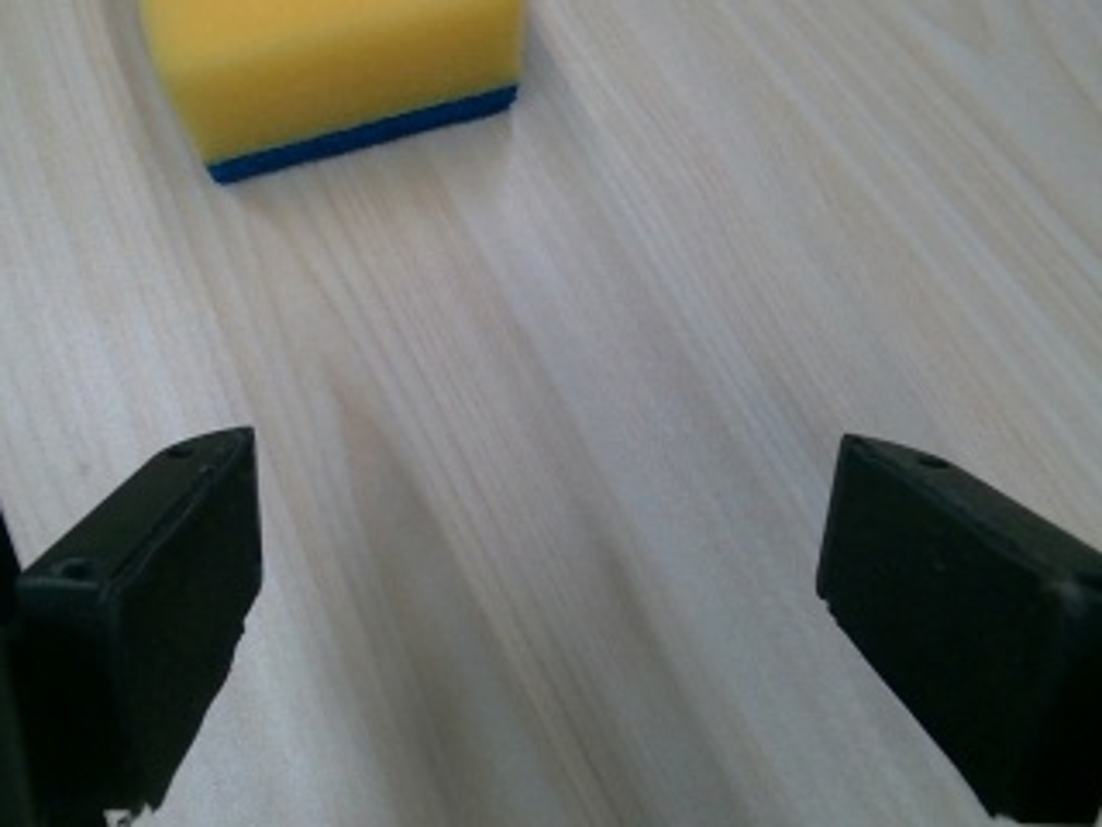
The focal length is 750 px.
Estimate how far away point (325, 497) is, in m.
0.144
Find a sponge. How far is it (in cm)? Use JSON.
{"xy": [304, 77], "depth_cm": 13.6}
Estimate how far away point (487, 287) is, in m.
0.156
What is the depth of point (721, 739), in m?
0.133
